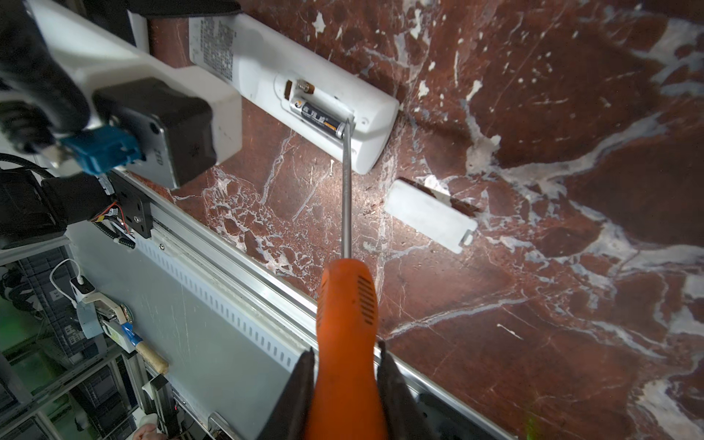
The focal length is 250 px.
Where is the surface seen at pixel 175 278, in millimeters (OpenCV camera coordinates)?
(-266, 84, 393)

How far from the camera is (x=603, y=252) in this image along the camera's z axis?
136 mm

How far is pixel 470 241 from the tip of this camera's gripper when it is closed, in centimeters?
10.9

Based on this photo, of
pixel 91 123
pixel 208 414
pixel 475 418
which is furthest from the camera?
pixel 208 414

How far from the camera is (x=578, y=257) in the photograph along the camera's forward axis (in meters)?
0.142

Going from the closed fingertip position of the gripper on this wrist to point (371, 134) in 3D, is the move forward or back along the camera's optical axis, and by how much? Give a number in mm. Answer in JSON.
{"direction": "forward", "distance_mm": 62}

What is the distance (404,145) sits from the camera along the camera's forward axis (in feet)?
0.545

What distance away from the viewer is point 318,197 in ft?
0.702

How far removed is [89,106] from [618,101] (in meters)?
0.221

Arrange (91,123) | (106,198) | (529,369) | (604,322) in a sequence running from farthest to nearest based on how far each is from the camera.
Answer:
(106,198) > (529,369) > (604,322) > (91,123)

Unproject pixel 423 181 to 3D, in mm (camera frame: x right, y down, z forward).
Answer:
(54, -26, 168)

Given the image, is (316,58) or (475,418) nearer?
(316,58)

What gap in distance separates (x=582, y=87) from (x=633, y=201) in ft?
0.195

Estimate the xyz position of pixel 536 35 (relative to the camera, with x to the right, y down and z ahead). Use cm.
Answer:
(9.4, -8.5, 12.1)

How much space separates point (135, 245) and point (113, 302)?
267 millimetres

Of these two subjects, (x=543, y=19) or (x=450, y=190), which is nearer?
(x=543, y=19)

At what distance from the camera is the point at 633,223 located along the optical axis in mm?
127

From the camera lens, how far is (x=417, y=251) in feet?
0.615

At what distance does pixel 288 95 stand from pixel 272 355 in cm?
30.1

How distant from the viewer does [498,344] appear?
0.182m

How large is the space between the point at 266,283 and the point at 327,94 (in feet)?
0.687

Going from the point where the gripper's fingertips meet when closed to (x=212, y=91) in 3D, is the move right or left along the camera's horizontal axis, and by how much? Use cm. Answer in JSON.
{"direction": "left", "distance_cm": 5.6}

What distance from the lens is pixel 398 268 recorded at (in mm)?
200

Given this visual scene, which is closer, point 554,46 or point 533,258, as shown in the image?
point 554,46

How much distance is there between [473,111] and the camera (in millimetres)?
142

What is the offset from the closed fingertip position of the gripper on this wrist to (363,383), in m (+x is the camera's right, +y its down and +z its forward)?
(0.007, -0.008, -0.024)

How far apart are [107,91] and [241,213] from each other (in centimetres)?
18.6
